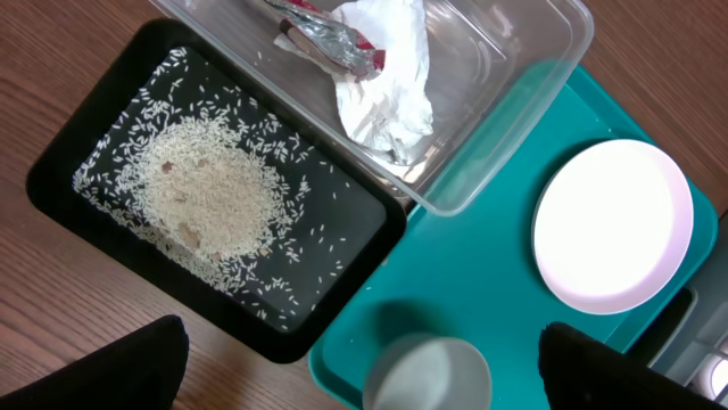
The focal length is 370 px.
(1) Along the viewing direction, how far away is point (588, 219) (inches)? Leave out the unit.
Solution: 15.5
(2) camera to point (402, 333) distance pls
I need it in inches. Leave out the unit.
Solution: 15.3
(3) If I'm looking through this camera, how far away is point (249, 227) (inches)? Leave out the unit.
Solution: 13.8
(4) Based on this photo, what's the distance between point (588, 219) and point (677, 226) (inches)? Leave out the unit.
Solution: 4.0
